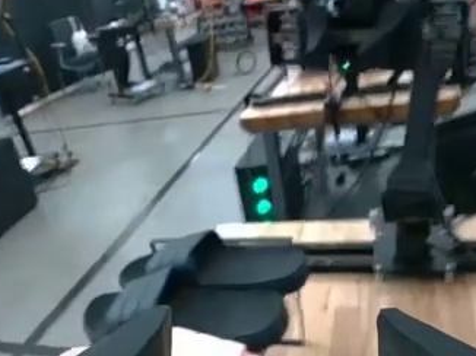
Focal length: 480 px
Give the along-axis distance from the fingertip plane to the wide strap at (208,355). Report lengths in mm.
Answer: 263
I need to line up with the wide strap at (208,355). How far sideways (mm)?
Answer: left 38
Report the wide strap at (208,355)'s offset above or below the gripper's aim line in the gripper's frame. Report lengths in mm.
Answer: down 174
